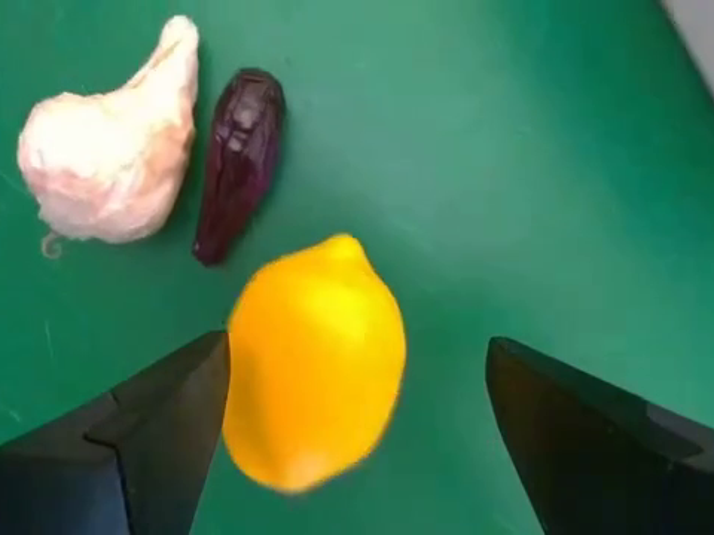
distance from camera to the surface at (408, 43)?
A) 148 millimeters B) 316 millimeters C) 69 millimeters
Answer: A
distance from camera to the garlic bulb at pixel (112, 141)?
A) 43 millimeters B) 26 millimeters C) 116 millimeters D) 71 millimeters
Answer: C
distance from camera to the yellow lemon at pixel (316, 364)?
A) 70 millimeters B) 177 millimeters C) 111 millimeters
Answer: C
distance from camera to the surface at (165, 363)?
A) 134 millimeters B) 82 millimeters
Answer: B
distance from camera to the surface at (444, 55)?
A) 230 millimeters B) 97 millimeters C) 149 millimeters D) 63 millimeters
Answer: C
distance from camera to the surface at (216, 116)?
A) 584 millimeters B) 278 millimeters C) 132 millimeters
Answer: C
